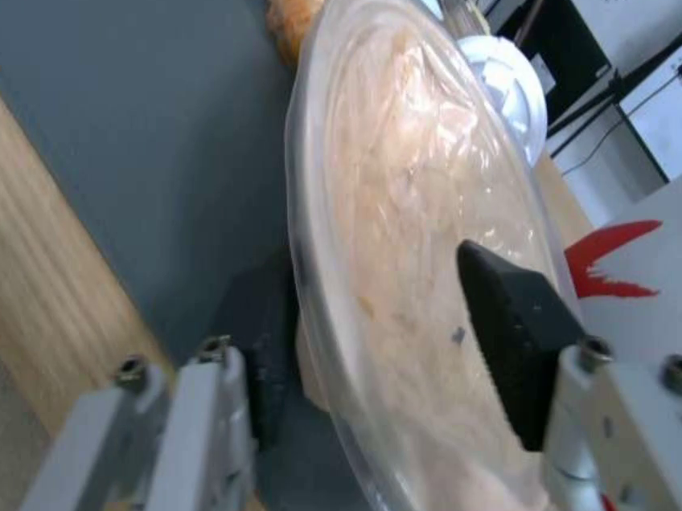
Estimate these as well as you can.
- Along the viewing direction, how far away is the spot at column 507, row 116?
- 0.252 m
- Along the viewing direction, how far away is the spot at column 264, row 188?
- 0.187 m
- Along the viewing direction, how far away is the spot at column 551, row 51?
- 2.272 m
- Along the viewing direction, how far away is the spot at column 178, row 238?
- 0.149 m
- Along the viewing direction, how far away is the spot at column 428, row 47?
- 0.205 m
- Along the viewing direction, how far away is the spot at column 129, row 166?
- 0.147 m
